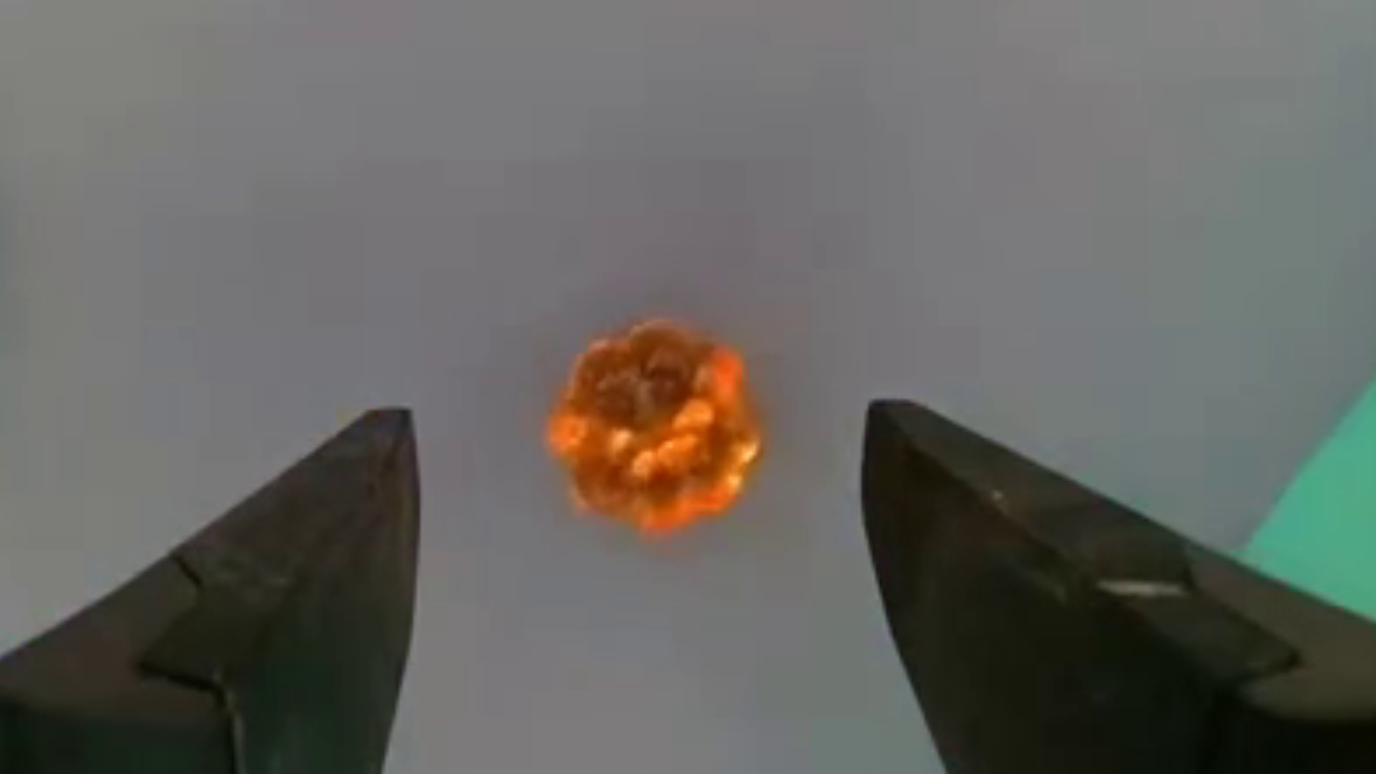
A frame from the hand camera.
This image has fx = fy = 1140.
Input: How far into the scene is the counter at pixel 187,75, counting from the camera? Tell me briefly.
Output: Looking through the camera, the counter at pixel 187,75 is about 0.121 m away.
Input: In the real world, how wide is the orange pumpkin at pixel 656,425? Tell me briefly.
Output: The physical width of the orange pumpkin at pixel 656,425 comes out to 0.024 m.
